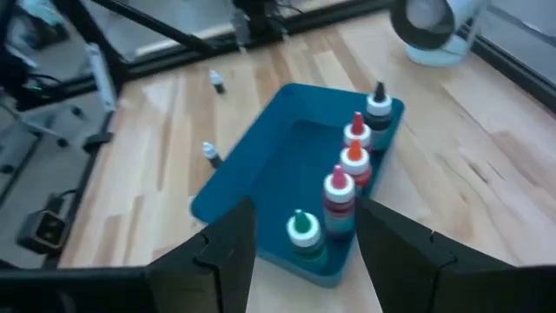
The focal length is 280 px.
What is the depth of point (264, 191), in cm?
40.5
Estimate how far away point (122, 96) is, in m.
0.662
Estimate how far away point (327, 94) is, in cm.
42.4
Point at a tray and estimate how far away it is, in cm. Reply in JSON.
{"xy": [279, 163], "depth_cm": 43.2}
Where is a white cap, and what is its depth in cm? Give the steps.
Location: (354, 168)
Edges: (340, 161), (368, 161)
Size in pixels = 368 - 340 = 28 px
True size ≈ 2.7 cm
Distance from the camera = focal length × true size / size in pixels = 280 × 2.7 / 28 = 27.0 cm
